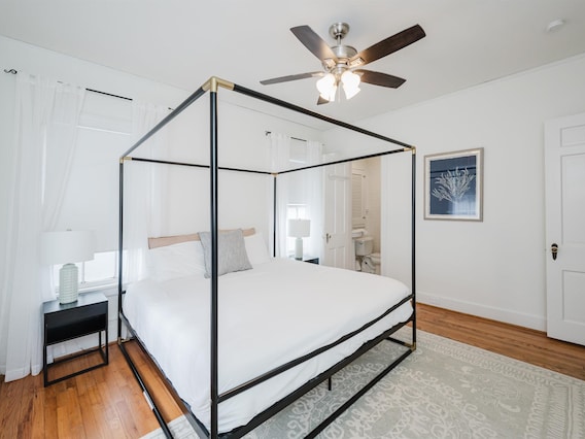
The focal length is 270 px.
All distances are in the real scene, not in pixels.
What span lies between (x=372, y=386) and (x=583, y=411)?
130cm

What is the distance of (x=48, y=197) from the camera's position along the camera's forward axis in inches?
94.4

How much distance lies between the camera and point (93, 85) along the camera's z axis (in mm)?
2665

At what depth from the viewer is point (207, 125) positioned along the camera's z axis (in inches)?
135

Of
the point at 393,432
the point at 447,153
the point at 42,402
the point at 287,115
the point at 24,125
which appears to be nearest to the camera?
the point at 393,432

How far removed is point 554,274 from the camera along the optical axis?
2619 mm

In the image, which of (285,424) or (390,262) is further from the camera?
(390,262)

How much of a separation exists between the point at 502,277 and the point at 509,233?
510 mm

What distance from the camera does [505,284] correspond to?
118 inches

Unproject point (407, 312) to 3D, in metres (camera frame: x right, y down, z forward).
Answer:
(0.99, 0.80, 2.32)

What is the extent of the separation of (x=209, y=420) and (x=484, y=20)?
3.08 m

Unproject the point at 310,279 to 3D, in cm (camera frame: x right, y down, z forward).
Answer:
(17, 55, 247)

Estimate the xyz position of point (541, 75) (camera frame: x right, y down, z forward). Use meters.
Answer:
(2.57, -1.48, 2.73)

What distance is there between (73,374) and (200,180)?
6.90 ft

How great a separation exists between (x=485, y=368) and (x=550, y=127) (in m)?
2.38

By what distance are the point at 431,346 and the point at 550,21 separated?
2841 mm

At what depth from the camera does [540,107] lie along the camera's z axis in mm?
2762

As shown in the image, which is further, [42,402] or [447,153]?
[447,153]

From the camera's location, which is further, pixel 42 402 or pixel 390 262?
pixel 390 262

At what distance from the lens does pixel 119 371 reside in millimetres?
2305

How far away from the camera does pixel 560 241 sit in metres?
2.59

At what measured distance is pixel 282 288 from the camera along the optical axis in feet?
7.31

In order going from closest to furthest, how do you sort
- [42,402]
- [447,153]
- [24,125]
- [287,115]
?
[42,402], [24,125], [447,153], [287,115]
